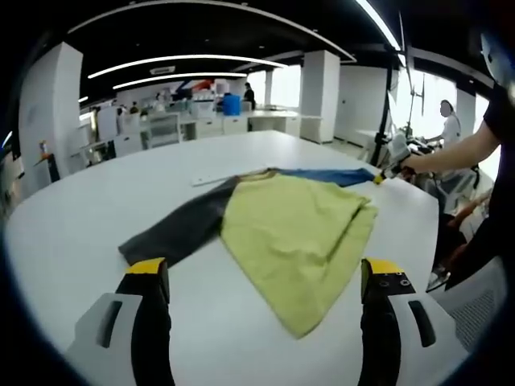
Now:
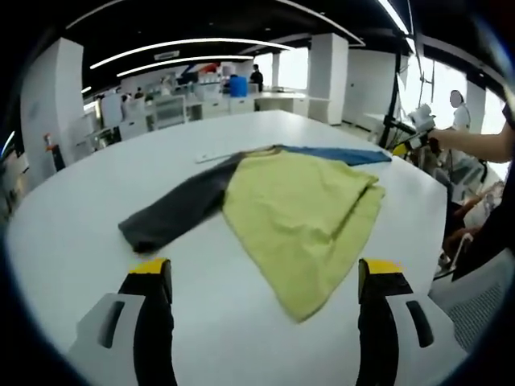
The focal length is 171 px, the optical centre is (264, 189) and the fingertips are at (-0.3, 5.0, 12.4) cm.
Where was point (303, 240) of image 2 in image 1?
[299, 263]
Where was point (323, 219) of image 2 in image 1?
[317, 243]
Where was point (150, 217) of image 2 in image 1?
[150, 241]
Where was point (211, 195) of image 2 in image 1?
[208, 220]
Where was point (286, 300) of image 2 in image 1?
[285, 319]
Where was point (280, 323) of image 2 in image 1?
[279, 340]
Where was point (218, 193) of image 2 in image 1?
[216, 219]
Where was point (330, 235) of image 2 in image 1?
[324, 257]
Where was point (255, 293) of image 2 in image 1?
[254, 313]
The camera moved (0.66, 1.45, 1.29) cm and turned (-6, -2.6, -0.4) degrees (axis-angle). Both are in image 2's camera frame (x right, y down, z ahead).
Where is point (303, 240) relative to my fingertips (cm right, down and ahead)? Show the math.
In image 1: (299, 263)
Lens distortion: small
Corrected for the turn = (299, 263) rotated by (6, 2.6, 0.4) degrees = (305, 243)
Disparity in y = 243 - 240 = 3 px, too small to triangulate
Depth by eye ≈ 23.6 cm
Right of the camera ≈ 5.7 cm
Down from the camera ≈ 7.3 cm
From the fingertips = (right, down, depth) - fingertips = (5.7, 7.3, 23.6) - (-0.3, 5.0, 12.4) = (6.0, 2.3, 11.2) cm
Between the fingers? no
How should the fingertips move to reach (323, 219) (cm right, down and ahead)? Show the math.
In image 1: (317, 243)
Lens distortion: small
Corrected for the turn = (317, 243) rotated by (6, 2.6, 0.4) degrees = (324, 225)
Disparity in y = 225 - 219 = 6 px, too small to triangulate
Depth by eye ≈ 26.9 cm
Right of the camera ≈ 9.7 cm
Down from the camera ≈ 5.1 cm
From the fingertips = (right, down, depth) - fingertips = (9.7, 5.1, 26.9) - (-0.3, 5.0, 12.4) = (10.0, 0.1, 14.5) cm
Between the fingers? no
